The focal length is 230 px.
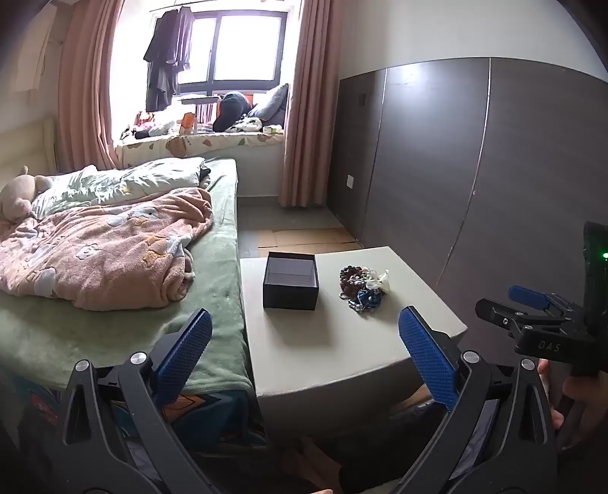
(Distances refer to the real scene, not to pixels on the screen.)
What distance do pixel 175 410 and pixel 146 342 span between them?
0.15 metres

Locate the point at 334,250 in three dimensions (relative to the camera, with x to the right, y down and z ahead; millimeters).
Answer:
(197, 44, 1548)

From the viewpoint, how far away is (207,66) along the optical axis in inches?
80.35

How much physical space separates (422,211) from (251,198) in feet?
4.89

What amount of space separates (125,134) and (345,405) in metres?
2.68

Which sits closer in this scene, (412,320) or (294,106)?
(412,320)

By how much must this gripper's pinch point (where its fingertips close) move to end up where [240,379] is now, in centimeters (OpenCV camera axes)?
(-10.0, 17.8, 17.9)

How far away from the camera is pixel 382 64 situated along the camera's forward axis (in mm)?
1103

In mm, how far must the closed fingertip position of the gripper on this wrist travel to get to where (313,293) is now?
312

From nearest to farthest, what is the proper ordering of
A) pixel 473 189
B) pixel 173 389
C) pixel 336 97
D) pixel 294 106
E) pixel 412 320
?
1. pixel 173 389
2. pixel 412 320
3. pixel 473 189
4. pixel 294 106
5. pixel 336 97

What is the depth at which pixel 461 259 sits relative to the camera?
0.78 m

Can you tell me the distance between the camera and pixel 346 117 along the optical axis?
5.411ft

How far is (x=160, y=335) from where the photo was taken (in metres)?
0.34

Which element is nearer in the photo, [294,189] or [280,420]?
[280,420]

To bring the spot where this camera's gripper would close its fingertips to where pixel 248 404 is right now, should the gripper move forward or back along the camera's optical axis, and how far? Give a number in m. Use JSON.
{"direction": "forward", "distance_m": 0.177}

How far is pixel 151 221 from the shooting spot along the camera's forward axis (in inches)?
21.78

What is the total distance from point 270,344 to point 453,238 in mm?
830

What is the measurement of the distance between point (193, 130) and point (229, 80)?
1.11m

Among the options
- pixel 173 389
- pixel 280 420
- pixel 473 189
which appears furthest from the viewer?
pixel 473 189

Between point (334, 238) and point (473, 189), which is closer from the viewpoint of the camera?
point (473, 189)

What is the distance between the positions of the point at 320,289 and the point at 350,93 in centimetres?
165.5

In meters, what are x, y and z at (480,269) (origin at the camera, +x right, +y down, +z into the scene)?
(0.653, 0.095, 0.686)

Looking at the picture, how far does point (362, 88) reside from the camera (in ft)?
4.49

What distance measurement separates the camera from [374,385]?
14.57 inches

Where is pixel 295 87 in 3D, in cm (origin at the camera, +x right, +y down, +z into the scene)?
(-7.3, -120.1, 150.5)

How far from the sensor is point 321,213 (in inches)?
81.81

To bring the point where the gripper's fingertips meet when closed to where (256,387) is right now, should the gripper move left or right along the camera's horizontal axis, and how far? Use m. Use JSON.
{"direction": "left", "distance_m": 0.071}
